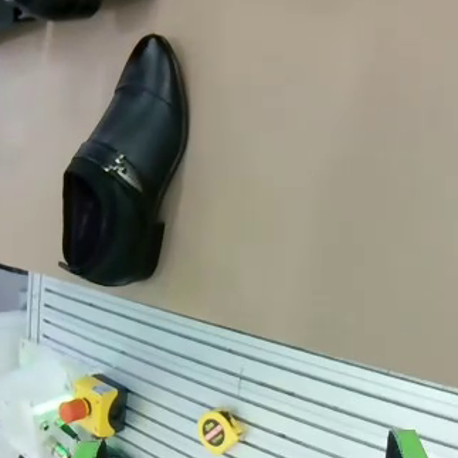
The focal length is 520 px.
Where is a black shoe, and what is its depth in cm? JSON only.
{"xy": [118, 176], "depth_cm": 48.4}
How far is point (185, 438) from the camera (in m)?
0.76
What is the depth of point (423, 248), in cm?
39.5
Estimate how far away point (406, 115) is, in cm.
39.1
